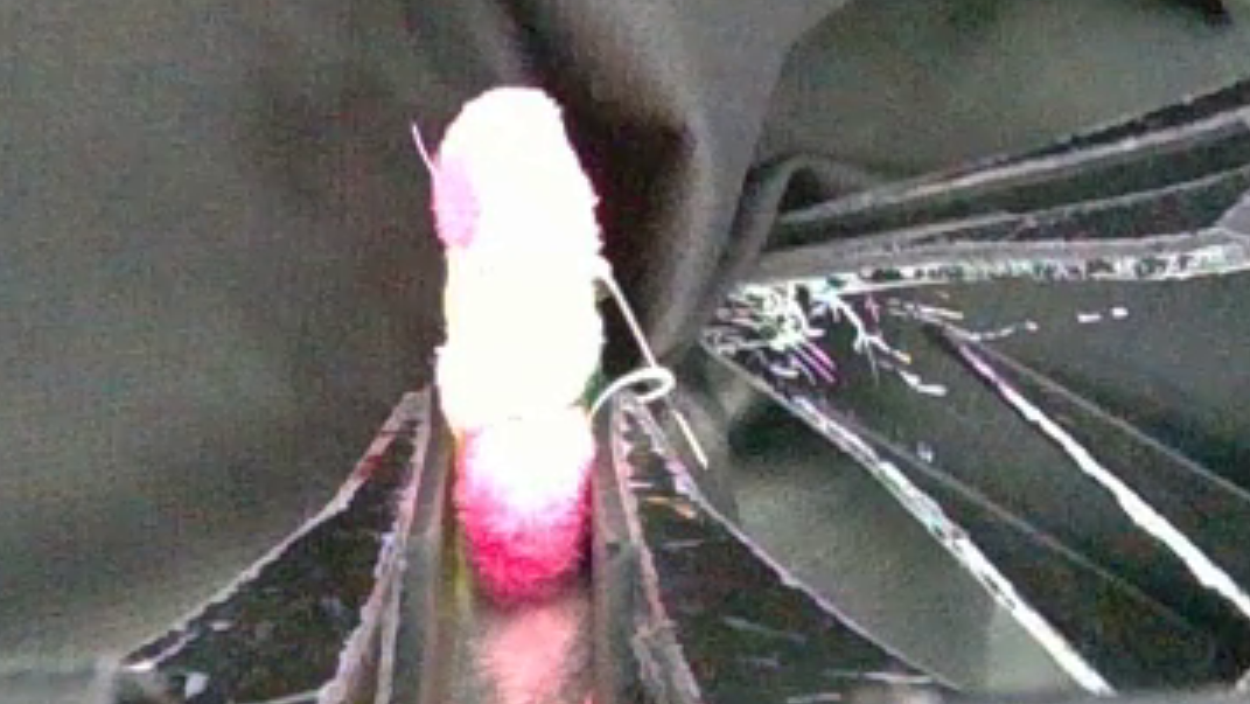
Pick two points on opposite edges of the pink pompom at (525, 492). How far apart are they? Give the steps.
Actual size ≈ 1.6 cm
Endpoints: (525, 418), (525, 597)
Size in the image = 597 - 418 = 179 px
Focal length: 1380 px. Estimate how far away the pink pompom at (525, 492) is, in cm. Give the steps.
Depth = focal length · actual size / size in the image = 1380 · 1.6 / 179 = 12.3 cm
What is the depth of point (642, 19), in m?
0.165
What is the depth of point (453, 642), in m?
0.115
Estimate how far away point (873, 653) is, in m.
0.083
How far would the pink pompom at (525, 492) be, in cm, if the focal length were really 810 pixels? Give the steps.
Depth = focal length · actual size / size in the image = 810 · 1.6 / 179 = 7.2 cm
